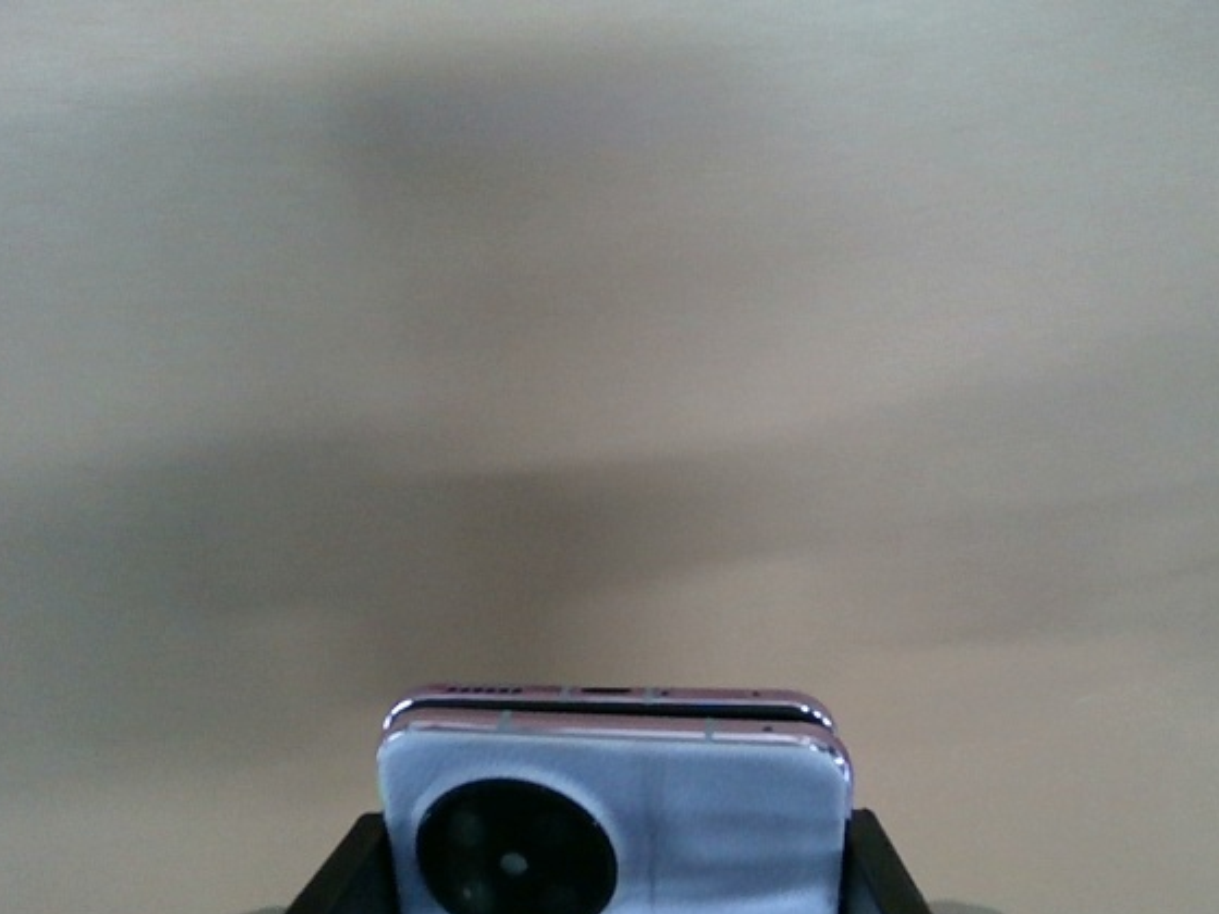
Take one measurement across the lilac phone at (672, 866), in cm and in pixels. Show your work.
Real size ≈ 7.3 cm
Edge pixels: (397, 866), (841, 866)
Apparent size = 841 − 397 = 444 px
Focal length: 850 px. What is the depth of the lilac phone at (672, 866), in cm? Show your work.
Distance = focal length × real size / apparent size = 850 × 7.3 / 444 = 14.0 cm
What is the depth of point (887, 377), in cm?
24.6
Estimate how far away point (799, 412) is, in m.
0.252
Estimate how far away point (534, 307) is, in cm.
23.7
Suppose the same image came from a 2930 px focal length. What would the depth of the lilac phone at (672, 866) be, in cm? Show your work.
Distance = focal length × real size / apparent size = 2930 × 7.3 / 444 = 48.2 cm
